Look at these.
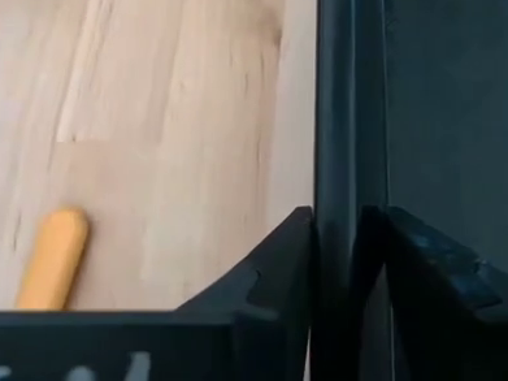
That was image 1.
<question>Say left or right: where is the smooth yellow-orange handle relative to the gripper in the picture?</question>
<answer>left</answer>
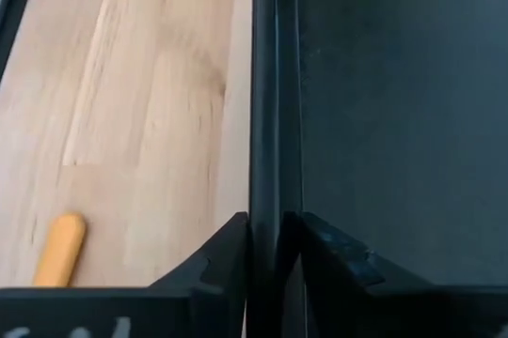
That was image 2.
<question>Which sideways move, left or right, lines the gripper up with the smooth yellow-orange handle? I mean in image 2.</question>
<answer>left</answer>
